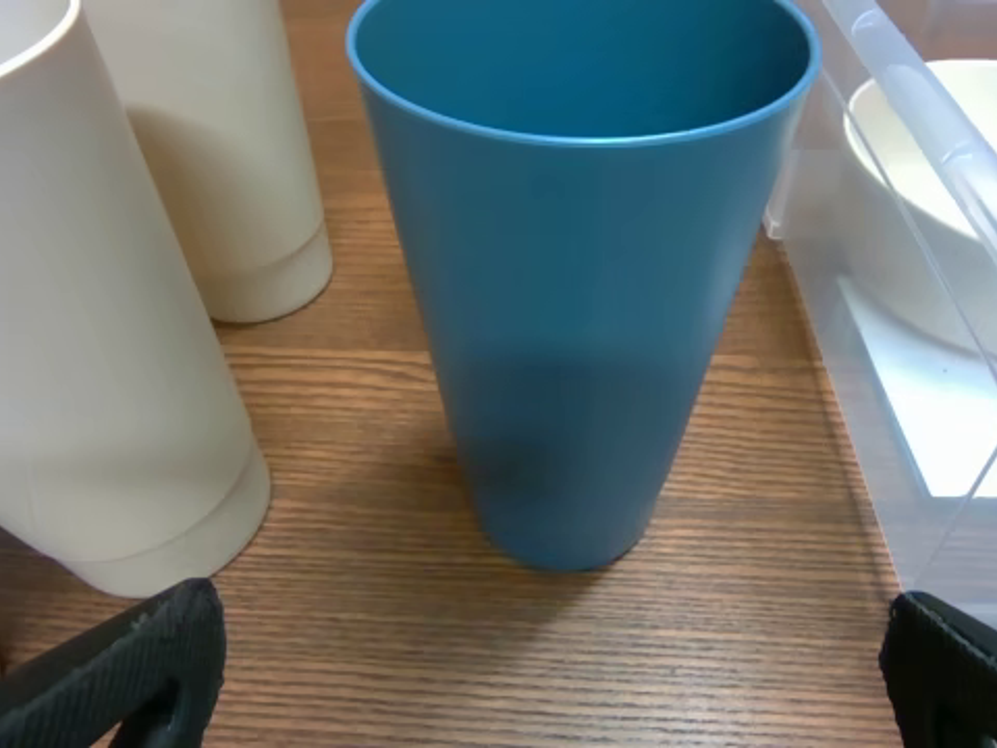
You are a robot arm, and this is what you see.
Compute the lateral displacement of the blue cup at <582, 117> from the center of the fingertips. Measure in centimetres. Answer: right: 0.7
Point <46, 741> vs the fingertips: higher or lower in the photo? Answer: lower
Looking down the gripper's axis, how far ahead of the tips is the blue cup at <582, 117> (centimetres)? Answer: 12.0
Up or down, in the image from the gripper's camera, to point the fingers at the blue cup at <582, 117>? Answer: up
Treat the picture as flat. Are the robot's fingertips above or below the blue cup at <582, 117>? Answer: below
